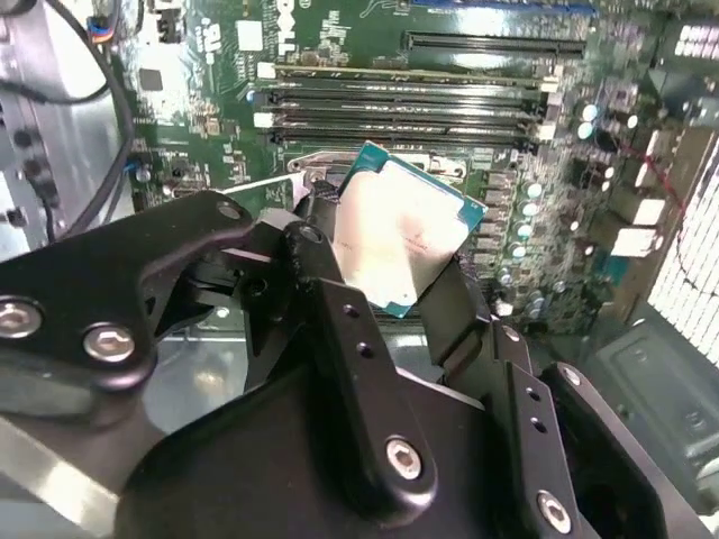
- measured depth of the cpu at pixel (x=398, y=237) (centimeters): 14.3
- measured depth of point (x=196, y=103) (centimeters): 23.7
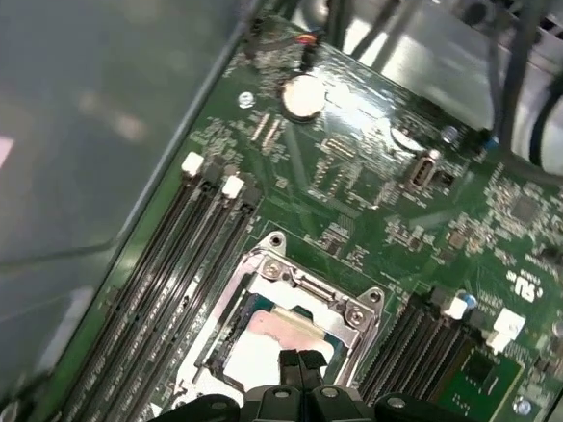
- measured depth of point (x=76, y=345) (centimeters): 18.2
- measured depth of the silver cpu cover at pixel (x=306, y=289) (centimeters): 18.1
